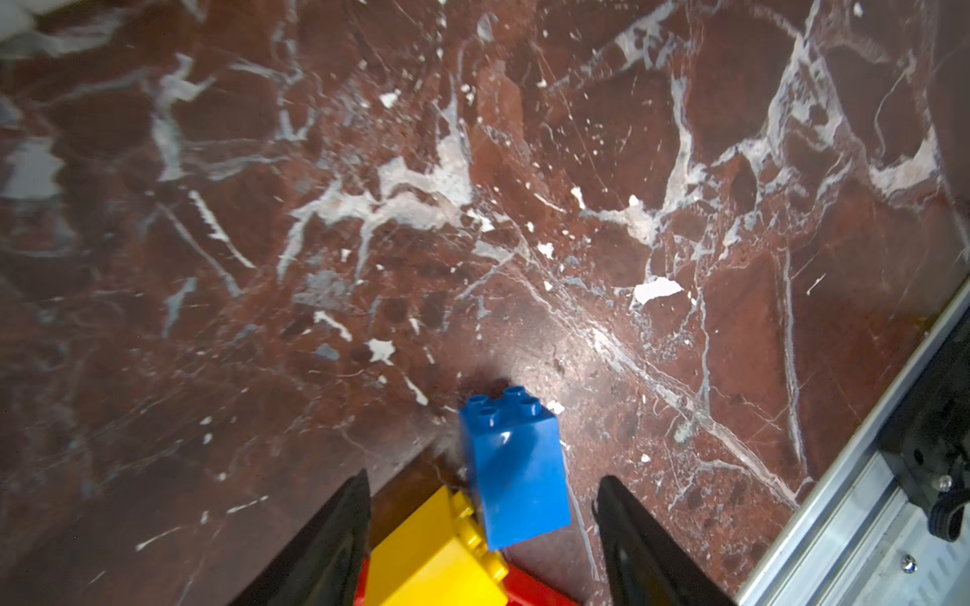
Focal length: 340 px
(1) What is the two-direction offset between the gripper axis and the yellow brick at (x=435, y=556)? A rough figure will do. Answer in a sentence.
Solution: Lining up the fingers on the yellow brick at (x=435, y=556) means moving them 2 cm left and 3 cm down.
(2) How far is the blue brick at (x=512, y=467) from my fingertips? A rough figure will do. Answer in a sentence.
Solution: The gap between the jaw tips and the blue brick at (x=512, y=467) is about 3 cm.
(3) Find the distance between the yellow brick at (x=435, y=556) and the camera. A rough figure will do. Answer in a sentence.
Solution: The yellow brick at (x=435, y=556) lies at roughly 11 cm from the camera.
